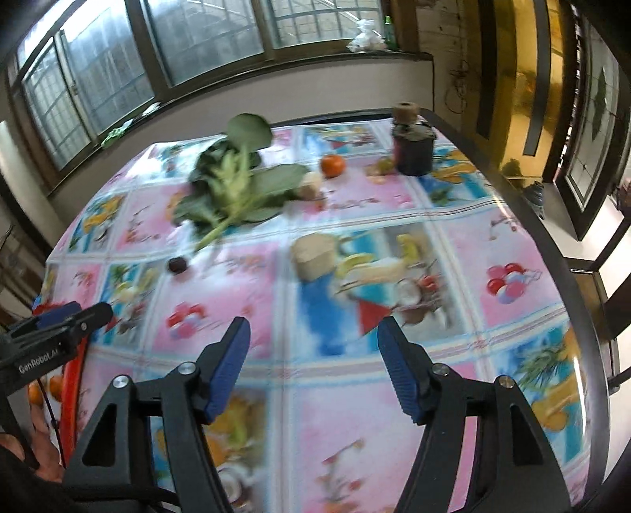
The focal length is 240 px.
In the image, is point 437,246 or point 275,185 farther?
point 275,185

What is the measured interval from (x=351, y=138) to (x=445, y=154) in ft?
0.499

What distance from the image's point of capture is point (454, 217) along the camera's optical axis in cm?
21.3

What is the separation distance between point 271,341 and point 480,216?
0.231 meters

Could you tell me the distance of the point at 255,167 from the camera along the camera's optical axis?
0.340 m

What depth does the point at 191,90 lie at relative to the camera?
0.882 meters

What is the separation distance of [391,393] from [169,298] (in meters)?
0.217

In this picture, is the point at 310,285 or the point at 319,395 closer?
the point at 319,395

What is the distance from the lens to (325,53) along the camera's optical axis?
796mm

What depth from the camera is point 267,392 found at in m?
0.148

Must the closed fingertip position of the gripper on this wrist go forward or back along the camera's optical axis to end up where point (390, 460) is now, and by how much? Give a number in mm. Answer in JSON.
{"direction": "back", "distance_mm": 24}

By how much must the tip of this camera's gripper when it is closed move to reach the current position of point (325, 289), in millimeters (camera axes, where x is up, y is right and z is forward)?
(13, 9, 64)

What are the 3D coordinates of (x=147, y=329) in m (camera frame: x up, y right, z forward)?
(-0.069, -0.165, 0.194)

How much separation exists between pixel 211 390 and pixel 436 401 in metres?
0.069

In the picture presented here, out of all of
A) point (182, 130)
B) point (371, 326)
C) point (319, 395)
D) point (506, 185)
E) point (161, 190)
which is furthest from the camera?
point (182, 130)

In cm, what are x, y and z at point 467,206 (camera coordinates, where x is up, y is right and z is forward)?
(5.8, 16.6, 21.8)

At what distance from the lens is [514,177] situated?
0.841 metres

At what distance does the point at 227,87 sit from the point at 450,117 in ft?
3.602

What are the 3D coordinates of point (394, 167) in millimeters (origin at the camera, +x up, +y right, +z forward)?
(115, 101, 274)

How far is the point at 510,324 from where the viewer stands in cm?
13.6

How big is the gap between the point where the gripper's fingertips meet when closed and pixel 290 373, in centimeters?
5.2

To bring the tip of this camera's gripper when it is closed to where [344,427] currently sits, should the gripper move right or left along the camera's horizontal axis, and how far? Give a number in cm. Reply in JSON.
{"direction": "right", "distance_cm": 1.9}

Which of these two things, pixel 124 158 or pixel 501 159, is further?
pixel 124 158

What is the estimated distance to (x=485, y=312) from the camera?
149 millimetres

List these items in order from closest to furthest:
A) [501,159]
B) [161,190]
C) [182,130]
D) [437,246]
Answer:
[437,246] < [161,190] < [501,159] < [182,130]

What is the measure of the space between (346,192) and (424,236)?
0.105m

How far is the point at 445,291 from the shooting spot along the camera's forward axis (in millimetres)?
169
